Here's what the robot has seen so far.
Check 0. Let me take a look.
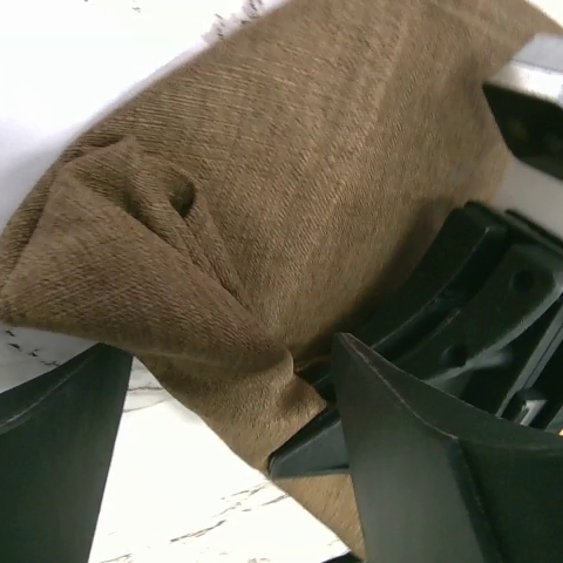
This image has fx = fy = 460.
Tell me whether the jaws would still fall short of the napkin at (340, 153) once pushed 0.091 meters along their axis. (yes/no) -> No.
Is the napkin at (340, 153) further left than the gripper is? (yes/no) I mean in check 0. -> No.
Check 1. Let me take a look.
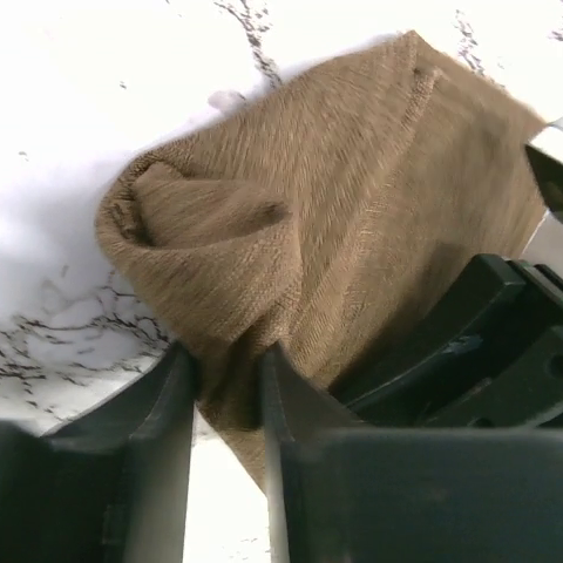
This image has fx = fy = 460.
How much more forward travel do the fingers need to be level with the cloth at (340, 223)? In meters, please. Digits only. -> 0.039
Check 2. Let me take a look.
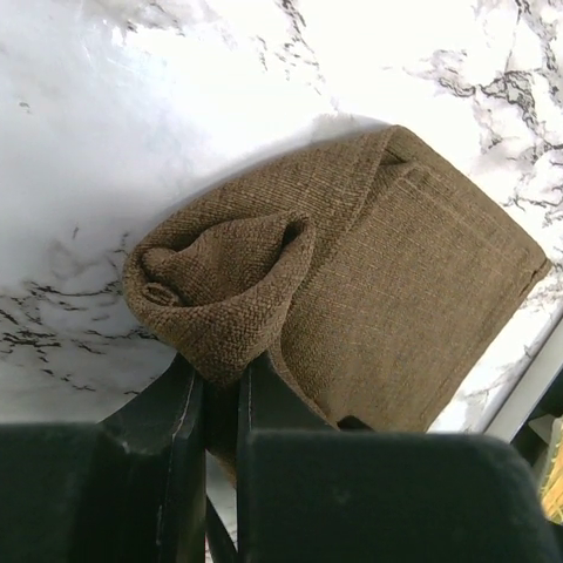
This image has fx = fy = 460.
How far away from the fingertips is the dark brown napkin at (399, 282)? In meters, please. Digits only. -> 0.085
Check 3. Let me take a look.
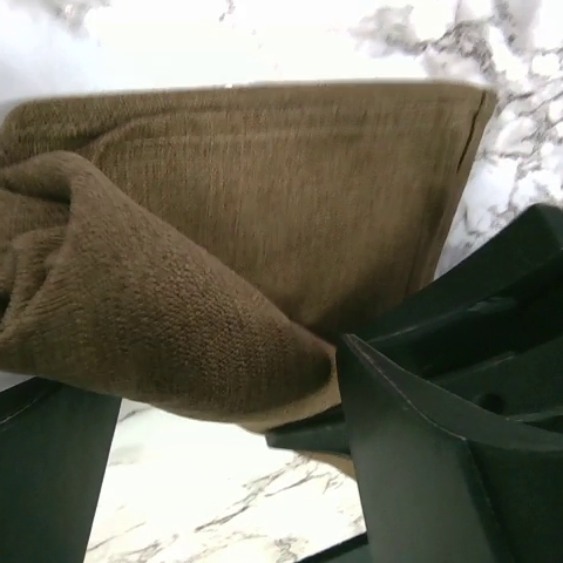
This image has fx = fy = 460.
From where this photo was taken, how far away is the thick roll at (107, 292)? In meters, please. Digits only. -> 0.097
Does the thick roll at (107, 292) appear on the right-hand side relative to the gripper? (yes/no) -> No.
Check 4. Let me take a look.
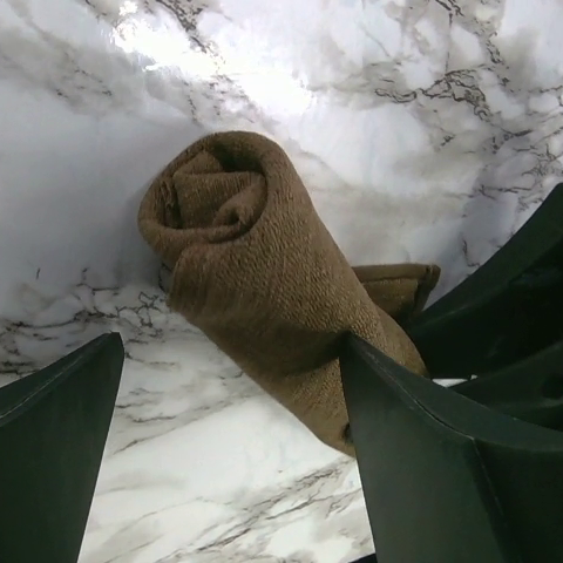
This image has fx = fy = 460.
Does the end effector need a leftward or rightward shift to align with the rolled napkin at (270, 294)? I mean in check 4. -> right
